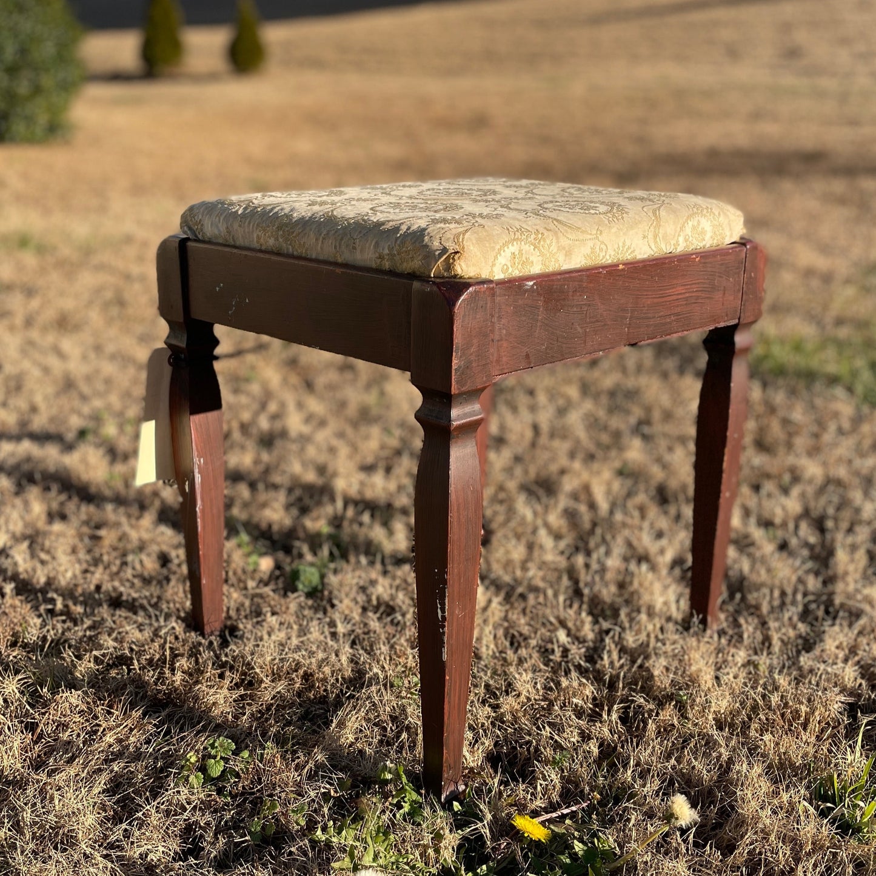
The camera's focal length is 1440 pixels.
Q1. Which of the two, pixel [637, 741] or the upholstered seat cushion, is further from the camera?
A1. pixel [637, 741]

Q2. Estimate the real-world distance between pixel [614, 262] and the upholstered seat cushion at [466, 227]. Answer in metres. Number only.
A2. 0.16

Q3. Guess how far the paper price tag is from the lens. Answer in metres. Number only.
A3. 1.41

